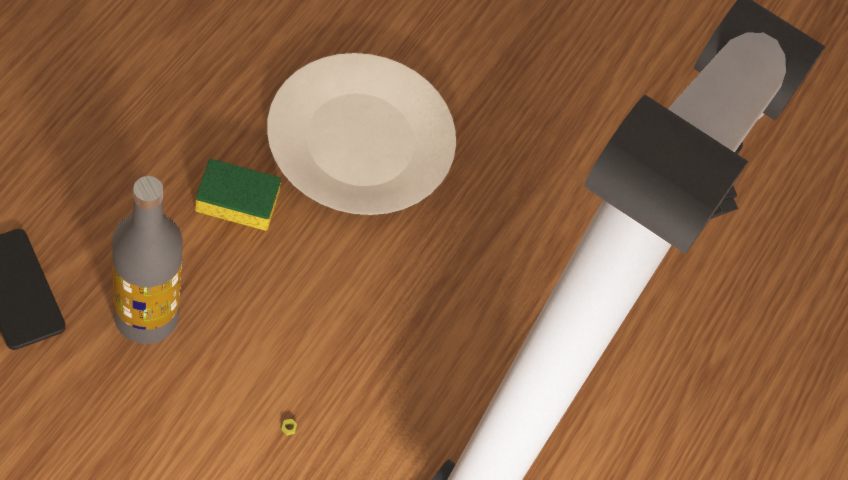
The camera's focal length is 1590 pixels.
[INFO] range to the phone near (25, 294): 1.9 m.
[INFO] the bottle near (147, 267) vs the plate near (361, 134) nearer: The bottle.
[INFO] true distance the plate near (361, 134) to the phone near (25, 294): 0.5 m.
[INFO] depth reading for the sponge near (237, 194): 2.0 m.
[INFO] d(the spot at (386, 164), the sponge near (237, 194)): 0.2 m.
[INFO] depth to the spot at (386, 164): 2.0 m.
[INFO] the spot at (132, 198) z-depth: 2.0 m.
